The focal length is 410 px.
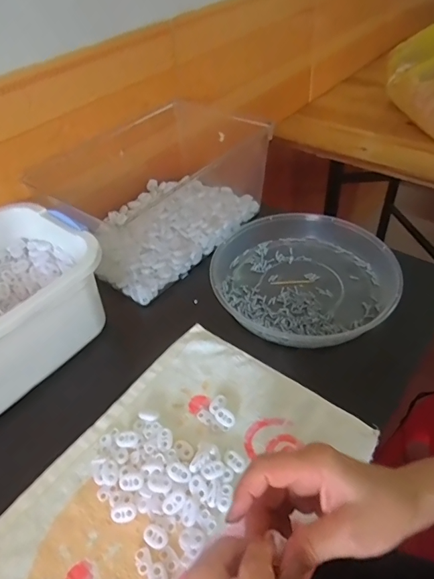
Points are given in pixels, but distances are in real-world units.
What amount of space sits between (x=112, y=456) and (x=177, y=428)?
0.223ft

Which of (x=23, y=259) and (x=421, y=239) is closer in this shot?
(x=23, y=259)

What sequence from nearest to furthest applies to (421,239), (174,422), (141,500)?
(141,500) → (174,422) → (421,239)

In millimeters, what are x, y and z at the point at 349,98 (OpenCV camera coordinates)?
(331, -478, 1018)

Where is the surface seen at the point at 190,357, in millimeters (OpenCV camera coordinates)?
(-31, 79, 475)

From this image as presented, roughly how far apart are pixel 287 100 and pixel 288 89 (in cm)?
3.0

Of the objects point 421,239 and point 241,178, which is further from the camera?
point 421,239

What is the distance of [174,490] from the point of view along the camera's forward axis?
0.360 meters

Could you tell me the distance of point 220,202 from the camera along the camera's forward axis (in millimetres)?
667

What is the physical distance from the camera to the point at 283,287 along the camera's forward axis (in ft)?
1.790

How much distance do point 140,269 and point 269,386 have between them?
0.822ft

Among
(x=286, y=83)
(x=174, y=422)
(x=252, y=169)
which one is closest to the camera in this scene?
(x=174, y=422)

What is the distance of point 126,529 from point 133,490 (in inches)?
1.19

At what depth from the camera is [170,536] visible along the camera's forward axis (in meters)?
0.342

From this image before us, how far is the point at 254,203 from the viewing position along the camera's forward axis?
67.1 centimetres

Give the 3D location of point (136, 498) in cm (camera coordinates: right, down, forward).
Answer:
(-7.2, 18.5, 36.1)

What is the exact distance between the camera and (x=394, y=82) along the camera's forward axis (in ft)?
3.021

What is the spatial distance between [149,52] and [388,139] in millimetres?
515

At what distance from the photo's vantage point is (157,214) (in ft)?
2.117

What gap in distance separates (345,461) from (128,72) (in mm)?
646

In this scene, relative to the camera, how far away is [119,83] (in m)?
0.665

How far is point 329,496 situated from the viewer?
277 millimetres

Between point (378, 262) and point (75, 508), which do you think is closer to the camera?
point (75, 508)
